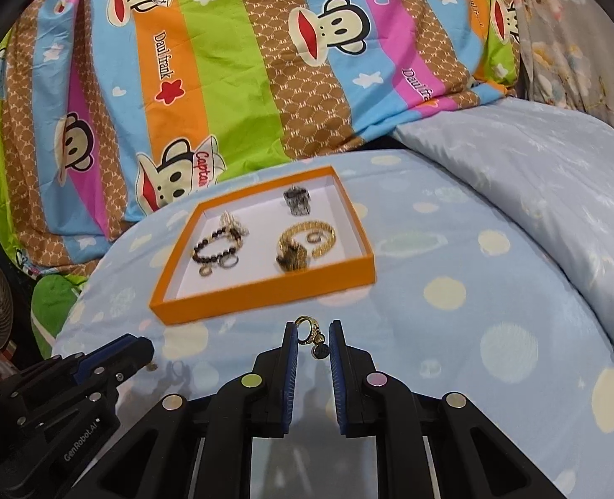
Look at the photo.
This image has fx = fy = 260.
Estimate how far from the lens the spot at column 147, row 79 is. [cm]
41.4 cm
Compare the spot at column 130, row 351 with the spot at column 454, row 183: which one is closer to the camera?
the spot at column 130, row 351
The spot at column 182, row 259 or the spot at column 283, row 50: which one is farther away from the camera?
the spot at column 283, row 50
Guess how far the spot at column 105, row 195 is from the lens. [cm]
51.5 cm
